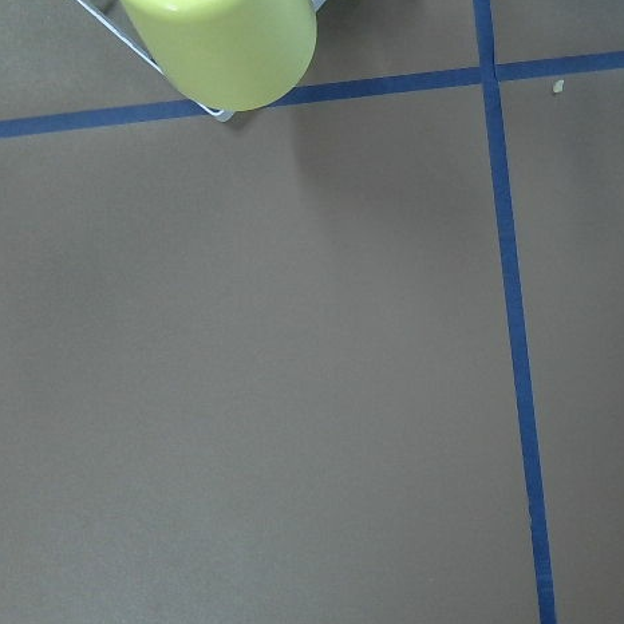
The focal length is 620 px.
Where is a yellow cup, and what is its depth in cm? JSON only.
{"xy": [233, 44], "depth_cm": 23.0}
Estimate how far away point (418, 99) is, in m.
0.364
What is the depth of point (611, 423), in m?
0.372
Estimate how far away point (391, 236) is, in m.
0.367
